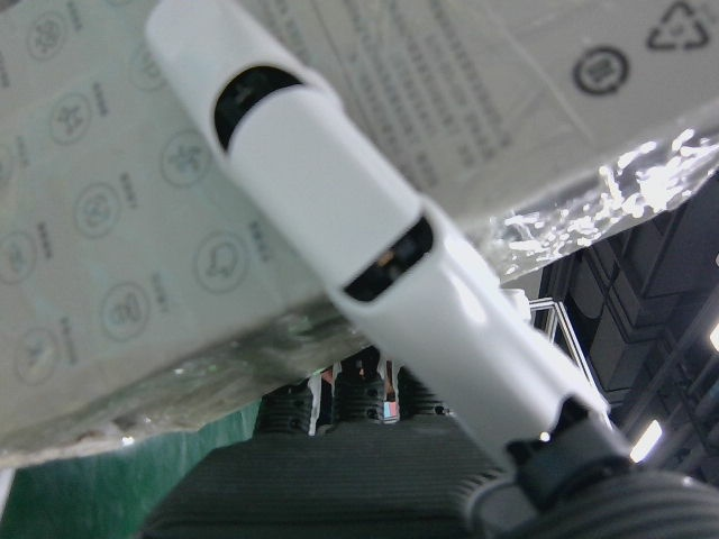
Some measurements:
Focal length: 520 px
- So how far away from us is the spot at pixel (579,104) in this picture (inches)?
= 3.5
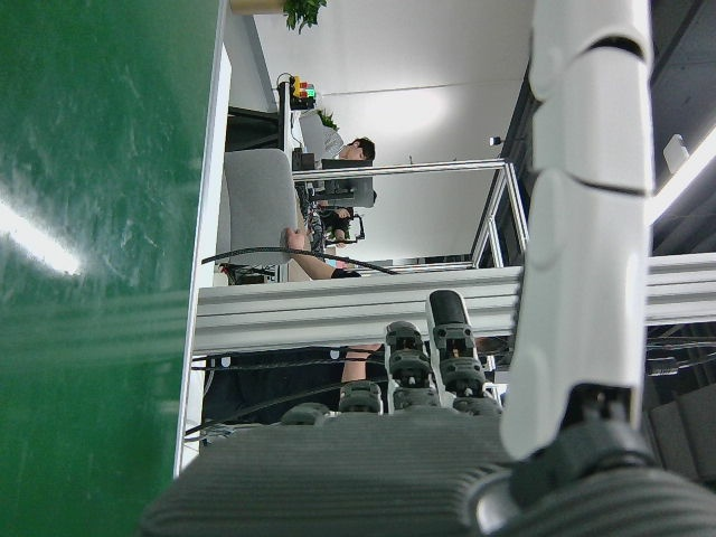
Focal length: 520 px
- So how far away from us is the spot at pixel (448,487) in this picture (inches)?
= 2.8
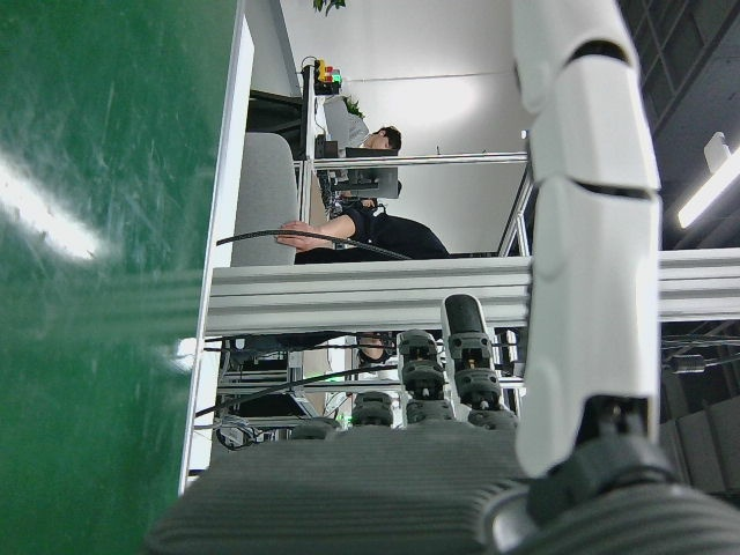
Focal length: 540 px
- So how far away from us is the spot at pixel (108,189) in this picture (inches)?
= 8.4
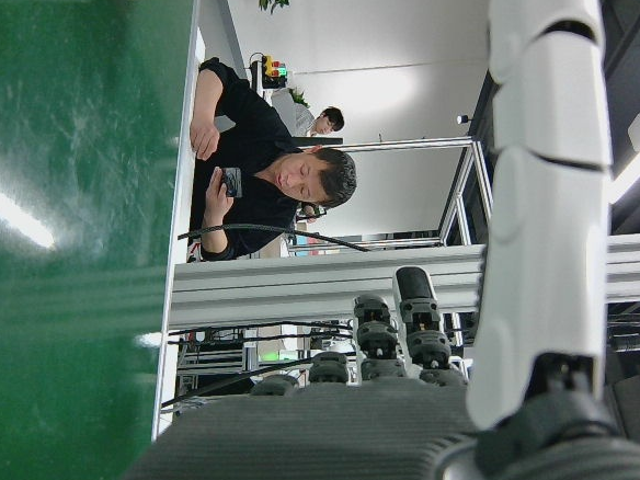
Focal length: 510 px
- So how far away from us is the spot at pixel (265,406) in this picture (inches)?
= 3.6
